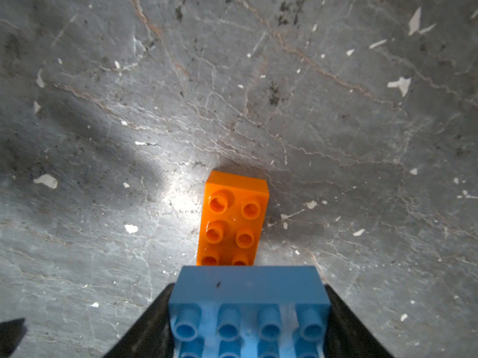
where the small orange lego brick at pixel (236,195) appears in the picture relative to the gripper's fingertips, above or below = Above.
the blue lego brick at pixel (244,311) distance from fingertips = 2 cm.
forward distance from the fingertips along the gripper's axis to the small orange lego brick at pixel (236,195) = 2 cm.
